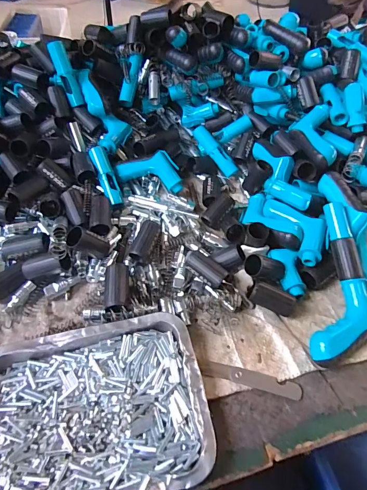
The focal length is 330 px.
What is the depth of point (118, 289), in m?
0.459
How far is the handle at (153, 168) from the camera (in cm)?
64.4
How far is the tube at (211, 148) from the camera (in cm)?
69.0
